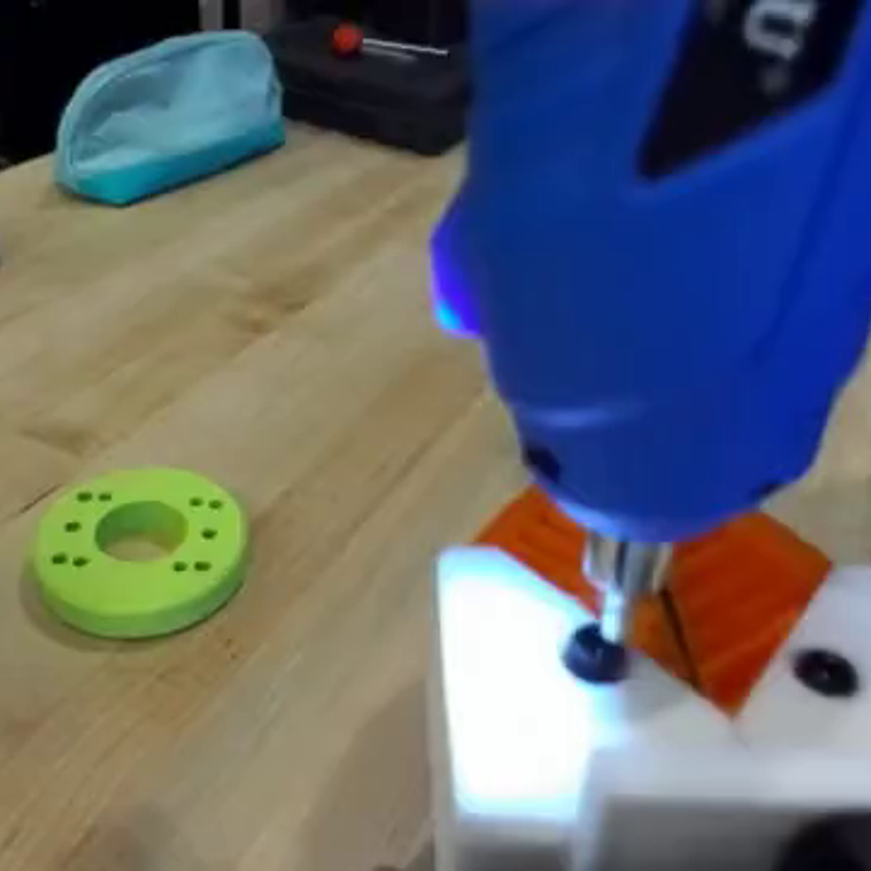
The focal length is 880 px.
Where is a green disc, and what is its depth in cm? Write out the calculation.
Position in the image: (124, 596)
Endpoints: (32, 554), (245, 554)
Apparent size = 245 − 32 = 213 px
Physical size ≈ 8.5 cm
Distance from the camera = focal length × physical size / apparent size = 880 × 8.5 / 213 = 35.1 cm
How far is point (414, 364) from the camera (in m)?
0.529
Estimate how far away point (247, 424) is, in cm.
47.0
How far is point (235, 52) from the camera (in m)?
0.727
